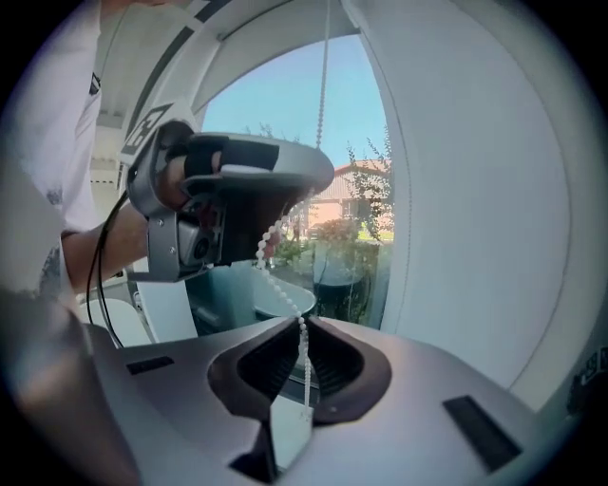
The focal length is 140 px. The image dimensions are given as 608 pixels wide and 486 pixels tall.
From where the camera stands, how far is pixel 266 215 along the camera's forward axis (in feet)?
0.42

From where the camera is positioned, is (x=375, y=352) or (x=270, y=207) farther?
(x=270, y=207)

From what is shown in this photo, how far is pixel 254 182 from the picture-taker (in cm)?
10.4

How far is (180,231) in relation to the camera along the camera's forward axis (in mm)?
106

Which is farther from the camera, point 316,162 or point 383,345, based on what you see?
point 316,162

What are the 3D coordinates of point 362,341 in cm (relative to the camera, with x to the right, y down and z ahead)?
(2.5, 4.1, 5.3)

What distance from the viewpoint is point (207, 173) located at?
0.331 feet

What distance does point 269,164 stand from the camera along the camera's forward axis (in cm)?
10.3

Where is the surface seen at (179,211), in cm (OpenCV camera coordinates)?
(-11.7, -3.2, 10.6)

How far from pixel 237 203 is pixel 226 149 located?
4.7 centimetres

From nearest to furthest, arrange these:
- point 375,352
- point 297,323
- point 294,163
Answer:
point 375,352, point 297,323, point 294,163

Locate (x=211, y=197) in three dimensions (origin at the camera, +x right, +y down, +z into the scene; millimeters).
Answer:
(-83, -42, 110)

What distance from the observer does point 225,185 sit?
0.341ft

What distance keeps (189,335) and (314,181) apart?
0.88m

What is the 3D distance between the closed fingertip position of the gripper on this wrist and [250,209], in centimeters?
9.7

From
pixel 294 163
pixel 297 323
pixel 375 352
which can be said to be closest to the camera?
pixel 375 352

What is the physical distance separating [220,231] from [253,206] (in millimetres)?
39

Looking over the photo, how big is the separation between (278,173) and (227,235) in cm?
7.5

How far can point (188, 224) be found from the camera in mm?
107

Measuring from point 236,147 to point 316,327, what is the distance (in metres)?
0.14

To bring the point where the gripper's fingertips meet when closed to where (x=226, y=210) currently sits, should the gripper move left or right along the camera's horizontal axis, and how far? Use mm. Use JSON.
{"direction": "left", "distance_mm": 64}

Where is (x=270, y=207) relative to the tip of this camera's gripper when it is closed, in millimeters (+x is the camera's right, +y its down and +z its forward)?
(-25, -88, 19)

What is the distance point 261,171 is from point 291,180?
24mm

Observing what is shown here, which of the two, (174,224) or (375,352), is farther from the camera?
(174,224)

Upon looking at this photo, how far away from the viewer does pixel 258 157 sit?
3.98 inches

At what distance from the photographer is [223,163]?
0.10m
